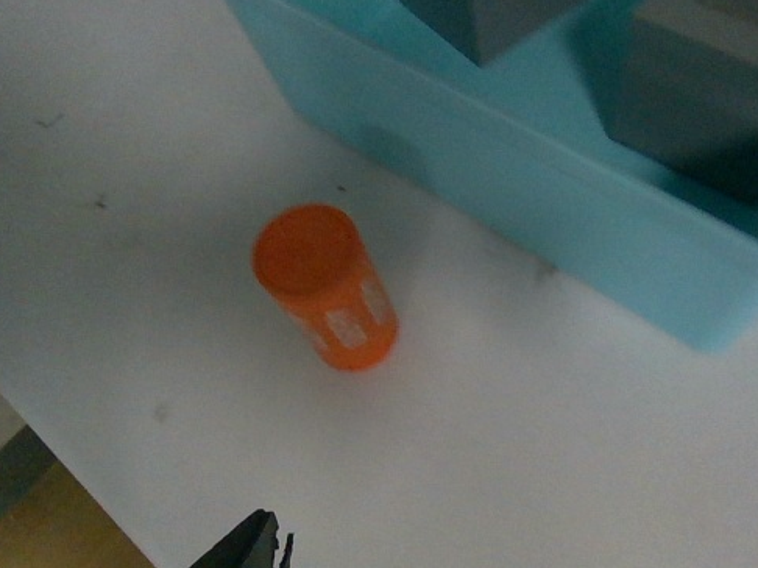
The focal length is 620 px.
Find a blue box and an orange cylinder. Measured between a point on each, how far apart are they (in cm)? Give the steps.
Blue box: pixel (506, 138), depth ≈ 24.3 cm
Orange cylinder: pixel (312, 262), depth ≈ 24.5 cm
Difference across the image ≈ 9.0 cm
Depth difference = 24.5 − 24.3 = 0.2 cm
Straight-line distance = √(difference across the image² + depth difference²) = √(9.0² + 0.2²) = 9.0 cm
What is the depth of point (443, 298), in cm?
32.9
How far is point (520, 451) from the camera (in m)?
0.295
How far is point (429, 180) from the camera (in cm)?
33.0
